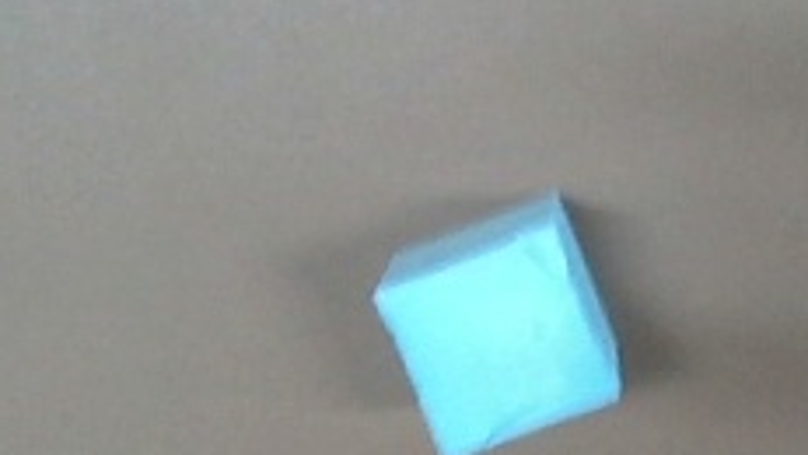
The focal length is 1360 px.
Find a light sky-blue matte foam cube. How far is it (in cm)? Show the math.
Location: (494, 316)
Endpoints: (408, 365), (597, 292)
Apparent size = √((597 - 408)² + (365 - 292)²) = 203 px
Actual size ≈ 6.3 cm
Distance from the camera = focal length · actual size / apparent size = 1360 · 6.3 / 203 = 42.2 cm
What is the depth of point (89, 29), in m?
0.45
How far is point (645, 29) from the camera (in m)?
0.45
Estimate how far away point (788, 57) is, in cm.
45.1
